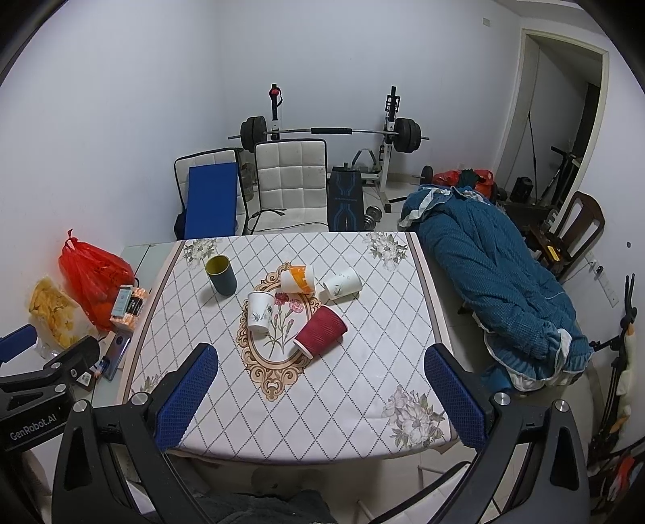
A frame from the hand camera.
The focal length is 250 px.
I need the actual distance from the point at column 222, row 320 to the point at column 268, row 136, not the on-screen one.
Roughly 1.815 m
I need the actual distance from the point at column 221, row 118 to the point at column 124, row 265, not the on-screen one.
Roughly 1.675 m
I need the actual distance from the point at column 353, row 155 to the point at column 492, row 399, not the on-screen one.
Roughly 2.484 m
